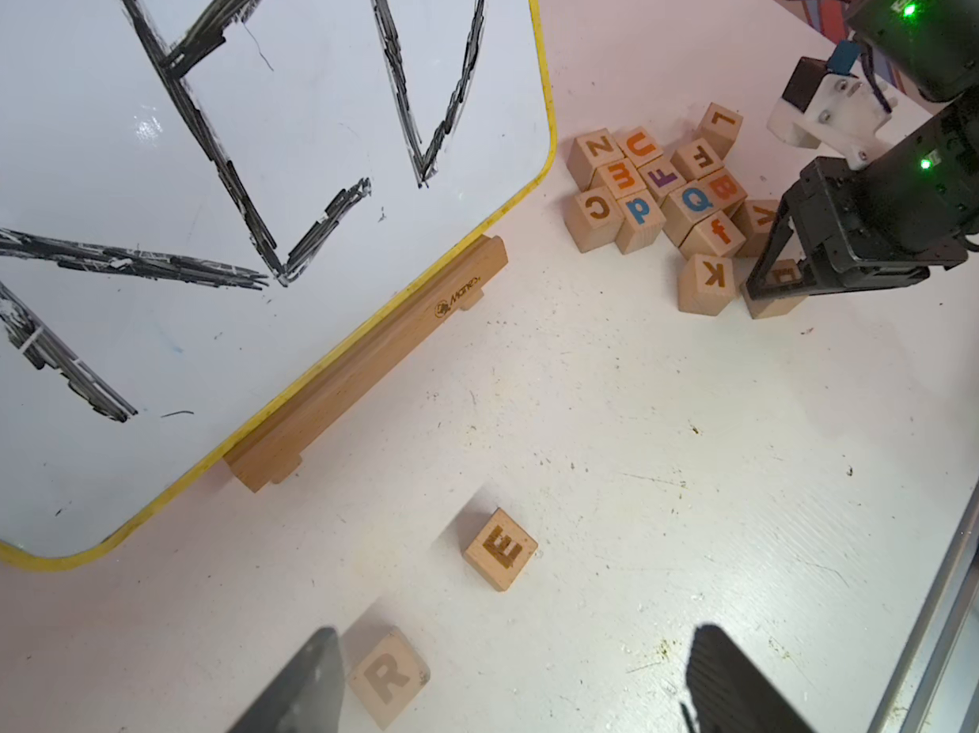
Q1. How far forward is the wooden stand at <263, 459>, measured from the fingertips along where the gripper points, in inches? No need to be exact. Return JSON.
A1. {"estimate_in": 6}

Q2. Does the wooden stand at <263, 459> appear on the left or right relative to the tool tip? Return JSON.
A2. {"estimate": "left"}

